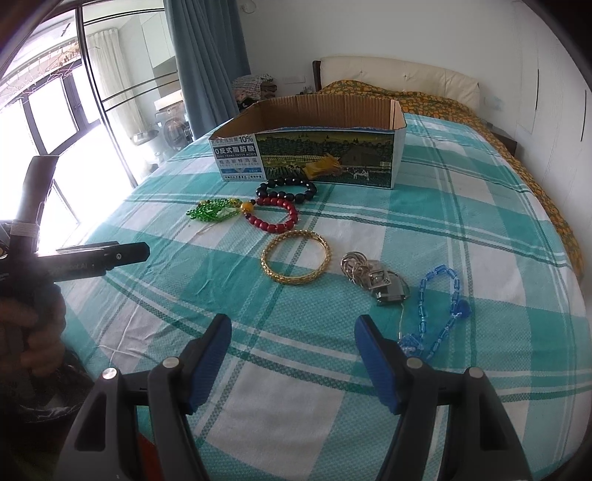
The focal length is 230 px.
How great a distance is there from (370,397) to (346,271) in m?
0.107

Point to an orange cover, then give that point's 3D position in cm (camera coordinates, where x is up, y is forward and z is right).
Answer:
[444, 104], at (139.1, 137.3, 139.9)

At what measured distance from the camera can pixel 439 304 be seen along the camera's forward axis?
16.3 cm

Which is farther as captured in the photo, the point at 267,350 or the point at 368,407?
the point at 267,350

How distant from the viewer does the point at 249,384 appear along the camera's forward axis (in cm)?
14.7

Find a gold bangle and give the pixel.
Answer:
(296, 262)

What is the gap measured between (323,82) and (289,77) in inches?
17.87

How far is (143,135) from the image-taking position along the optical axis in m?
2.142

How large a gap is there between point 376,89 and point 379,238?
6.973 feet

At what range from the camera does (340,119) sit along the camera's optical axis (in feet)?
1.288

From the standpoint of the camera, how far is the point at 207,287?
0.703 feet

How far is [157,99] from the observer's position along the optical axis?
1959mm

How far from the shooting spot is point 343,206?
0.268 metres

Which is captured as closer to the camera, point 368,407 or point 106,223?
point 368,407

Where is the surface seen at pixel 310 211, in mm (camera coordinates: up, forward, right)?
(54, 270, 23)

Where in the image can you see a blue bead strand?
(437, 307)

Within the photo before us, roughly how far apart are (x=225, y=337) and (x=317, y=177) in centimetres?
25.8

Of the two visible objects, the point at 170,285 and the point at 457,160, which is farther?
the point at 457,160

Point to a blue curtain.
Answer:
(200, 67)

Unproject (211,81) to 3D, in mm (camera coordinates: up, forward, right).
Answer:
(1442, 1378, -660)

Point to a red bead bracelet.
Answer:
[278,217]

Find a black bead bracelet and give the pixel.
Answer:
[287,189]

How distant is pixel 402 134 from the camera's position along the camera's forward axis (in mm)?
231
